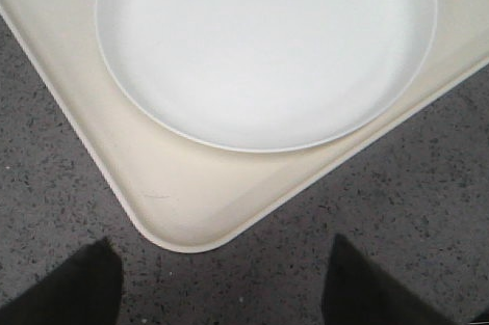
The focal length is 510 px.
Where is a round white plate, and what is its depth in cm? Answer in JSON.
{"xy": [263, 46], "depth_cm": 28.8}
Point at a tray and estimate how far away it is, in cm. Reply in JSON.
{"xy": [191, 194], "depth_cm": 26.1}
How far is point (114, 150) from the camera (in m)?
0.272
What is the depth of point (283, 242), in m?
0.249
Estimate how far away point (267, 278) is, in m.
0.243
